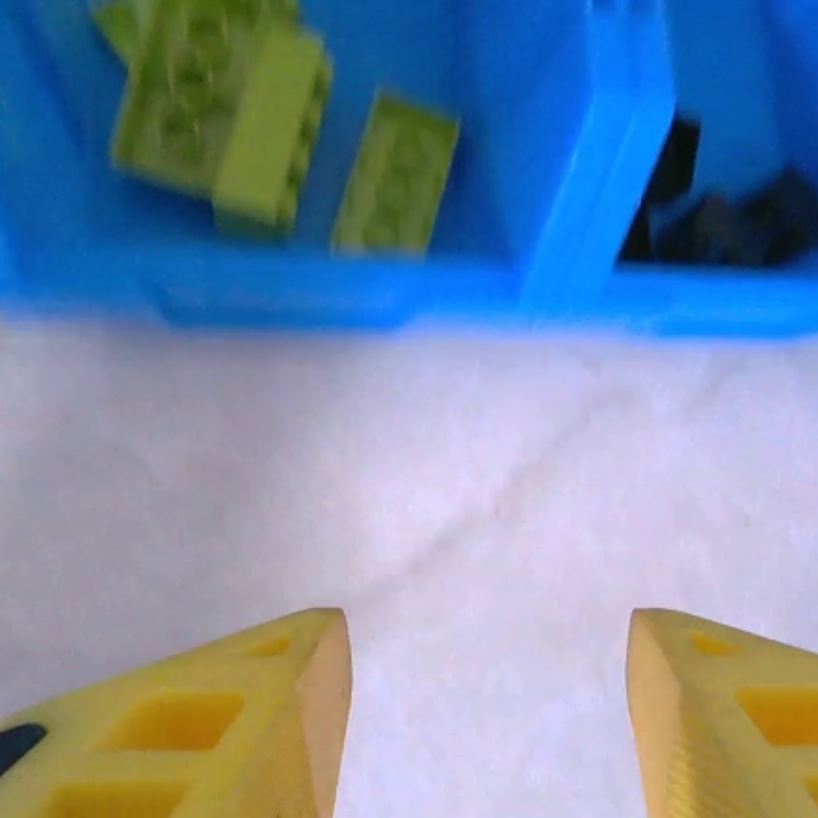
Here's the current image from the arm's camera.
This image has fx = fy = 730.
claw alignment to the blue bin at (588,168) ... right: 0.02 meters, then up: 0.04 meters
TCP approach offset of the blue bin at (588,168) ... 0.11 meters
